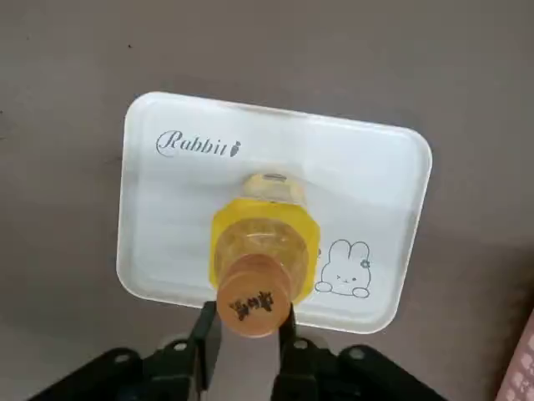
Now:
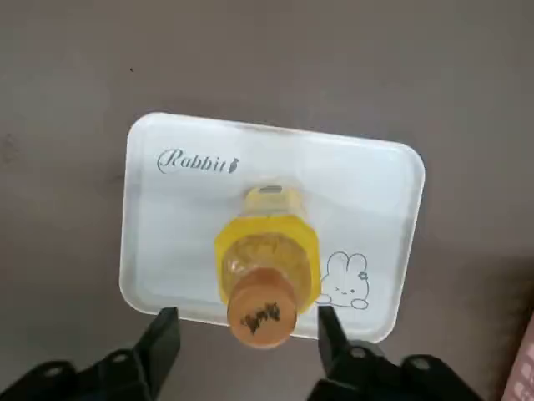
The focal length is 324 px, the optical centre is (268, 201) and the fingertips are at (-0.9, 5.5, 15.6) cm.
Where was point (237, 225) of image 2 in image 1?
[233, 209]
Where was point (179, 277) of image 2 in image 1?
[178, 264]
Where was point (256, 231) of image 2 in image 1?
[252, 217]
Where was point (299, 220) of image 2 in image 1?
[298, 207]
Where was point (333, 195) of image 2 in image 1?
[336, 183]
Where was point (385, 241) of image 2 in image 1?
[387, 232]
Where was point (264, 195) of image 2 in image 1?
[264, 183]
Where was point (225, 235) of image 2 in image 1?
[220, 219]
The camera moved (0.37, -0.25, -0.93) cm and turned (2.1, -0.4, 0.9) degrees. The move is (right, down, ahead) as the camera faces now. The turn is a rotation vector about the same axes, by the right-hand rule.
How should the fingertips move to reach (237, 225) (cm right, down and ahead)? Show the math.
Match in image 1: (233, 209)
Lens distortion: small
With the camera's turn undone = (233, 209) rotated by (-2.1, 0.4, -0.9) degrees = (235, 221)
Shift in y = 221 - 225 = -4 px, too small to triangulate
Depth ≈ 19.4 cm
Right of the camera = (x - centre x) * depth / focal length = (237 - 268) * 19.4 / 324 = -1.9 cm
Down from the camera = (y - centre y) * depth / focal length = (225 - 201) * 19.4 / 324 = 1.4 cm
Offset = (right, down, depth) - fingertips = (-1.9, 1.4, 19.4) - (-0.9, 5.5, 15.6) = (-1.0, -4.1, 3.8) cm
Between the fingers? no
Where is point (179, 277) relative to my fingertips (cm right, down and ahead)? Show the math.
Match in image 1: (178, 264)
Lens distortion: small
With the camera's turn undone = (178, 264) rotated by (-2.1, 0.4, -0.9) degrees = (181, 278)
Shift in x = 181 - 179 = 2 px, too small to triangulate
Depth ≈ 36.2 cm
Right of the camera = (x - centre x) * depth / focal length = (179 - 268) * 36.2 / 324 = -9.9 cm
Down from the camera = (y - centre y) * depth / focal length = (277 - 201) * 36.2 / 324 = 8.5 cm
Offset = (right, down, depth) - fingertips = (-9.9, 8.5, 36.2) - (-0.9, 5.5, 15.6) = (-9.0, 3.0, 20.6) cm
Between the fingers? no
